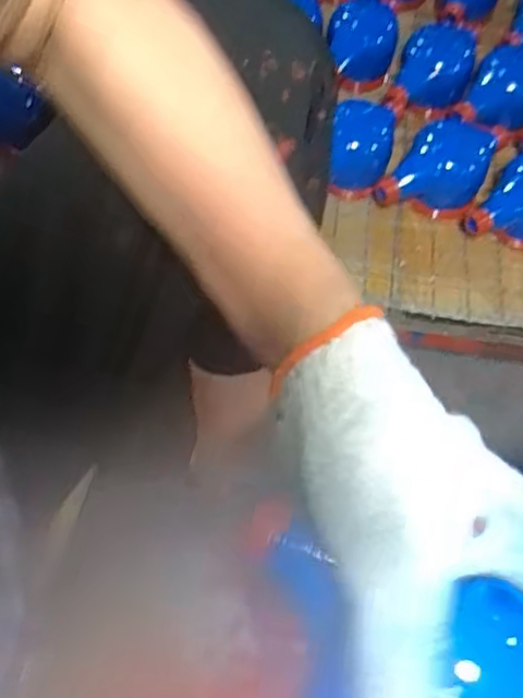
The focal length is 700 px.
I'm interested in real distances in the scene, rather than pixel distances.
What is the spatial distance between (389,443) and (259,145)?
134 mm

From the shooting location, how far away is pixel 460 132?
0.69 meters

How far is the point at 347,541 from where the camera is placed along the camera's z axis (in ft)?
0.70

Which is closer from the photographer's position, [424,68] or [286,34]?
[286,34]

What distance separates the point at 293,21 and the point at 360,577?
310 millimetres

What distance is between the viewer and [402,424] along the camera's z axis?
228mm

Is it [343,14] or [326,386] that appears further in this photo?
[343,14]

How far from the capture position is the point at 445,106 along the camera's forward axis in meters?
0.79

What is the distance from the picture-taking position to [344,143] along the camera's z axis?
27.48 inches

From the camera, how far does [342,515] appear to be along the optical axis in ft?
0.71

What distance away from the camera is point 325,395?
0.23m

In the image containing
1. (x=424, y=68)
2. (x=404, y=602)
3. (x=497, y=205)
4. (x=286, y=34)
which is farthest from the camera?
(x=424, y=68)

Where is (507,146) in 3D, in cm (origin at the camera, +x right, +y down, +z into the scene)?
(27.1, -22.3, 75.3)

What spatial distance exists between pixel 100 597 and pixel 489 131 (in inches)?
24.15

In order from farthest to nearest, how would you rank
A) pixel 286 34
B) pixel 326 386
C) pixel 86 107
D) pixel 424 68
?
pixel 424 68, pixel 286 34, pixel 86 107, pixel 326 386

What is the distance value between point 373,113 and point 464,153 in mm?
105

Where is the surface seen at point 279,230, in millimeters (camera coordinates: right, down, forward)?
(7, -45, 264)

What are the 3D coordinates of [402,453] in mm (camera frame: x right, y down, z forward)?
(45, 33, 222)

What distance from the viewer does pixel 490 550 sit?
0.22 meters

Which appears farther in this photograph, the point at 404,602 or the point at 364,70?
the point at 364,70

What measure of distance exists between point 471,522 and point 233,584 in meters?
0.49

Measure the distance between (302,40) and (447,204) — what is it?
37.8 centimetres

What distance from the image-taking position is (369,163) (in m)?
0.71
